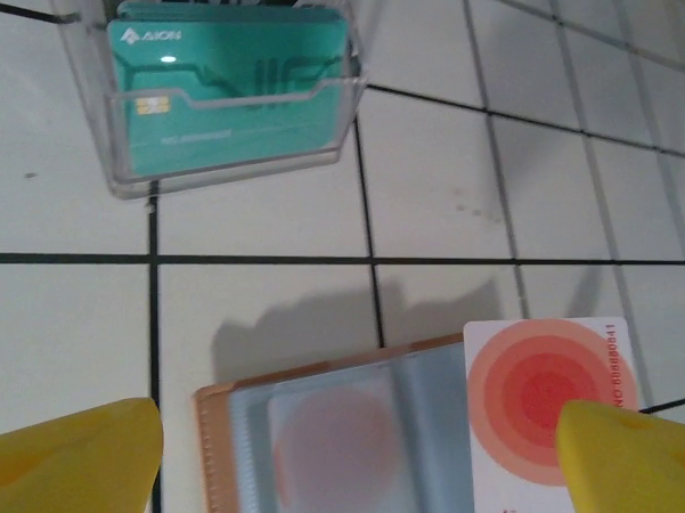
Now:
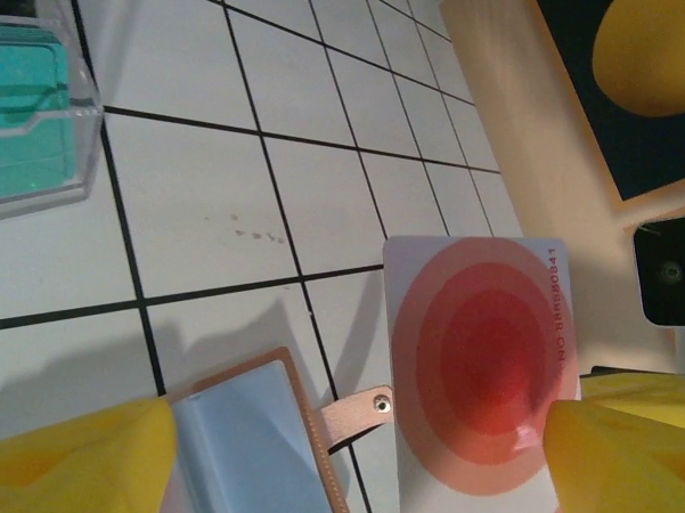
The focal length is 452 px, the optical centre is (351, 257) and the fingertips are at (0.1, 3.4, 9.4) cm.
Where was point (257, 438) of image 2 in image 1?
[461, 408]
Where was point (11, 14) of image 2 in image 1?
out of view
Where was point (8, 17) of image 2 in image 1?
out of view
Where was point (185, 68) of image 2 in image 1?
[424, 46]
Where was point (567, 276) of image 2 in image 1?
out of view
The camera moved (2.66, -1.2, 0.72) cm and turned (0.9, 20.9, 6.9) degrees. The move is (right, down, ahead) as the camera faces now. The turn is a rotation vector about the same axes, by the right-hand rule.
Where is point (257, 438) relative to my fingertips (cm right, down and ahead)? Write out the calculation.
In image 1: (461, 408)
Lens distortion: small
Without the rotation = (461, 408) rotated by (-0.9, -20.9, -6.9) degrees = (312, 408)
Disparity in x = 312 - 257 = 55 px
Pixels from centre = 312 - 351 = -39 px
Depth = (focal length * move right - pixels from centre * move ahead) / disparity = (452 * 2.66 - (-39) * 0.72) / 55 = (1202.32 - (-28.08)) / 55 = 1230.4 / 55 = 22.4 cm
Right of the camera = (x - centre x) * depth / focal length = (257 - 351) * 22.4 / 452 = -4.7 cm
Down from the camera = (y - centre y) * depth / focal length = (438 - 257) * 22.4 / 452 = 9.0 cm
Offset = (right, down, depth) - fingertips = (-4.7, 9.0, 22.4) - (0.1, 3.4, 9.4) = (-4.8, 5.6, 13.0) cm
Between the fingers? no
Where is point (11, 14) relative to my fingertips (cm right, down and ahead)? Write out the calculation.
In image 1: out of view, so can't triangulate
Depth ≈ 15.8 cm
Right of the camera ≈ -12.0 cm
Down from the camera ≈ -8.6 cm
Offset = (right, down, depth) - fingertips = (-12.0, -8.6, 15.8) - (0.1, 3.4, 9.4) = (-12.1, -12.0, 6.4) cm
Between the fingers? no
